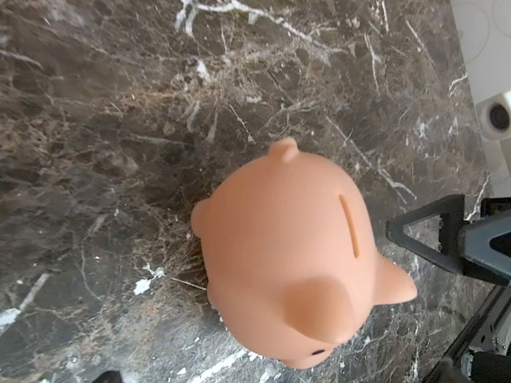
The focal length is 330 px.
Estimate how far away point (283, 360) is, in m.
0.188
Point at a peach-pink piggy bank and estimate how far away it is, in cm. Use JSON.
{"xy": [298, 272], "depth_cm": 15.9}
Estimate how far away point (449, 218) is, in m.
0.297
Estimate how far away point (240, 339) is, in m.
0.183
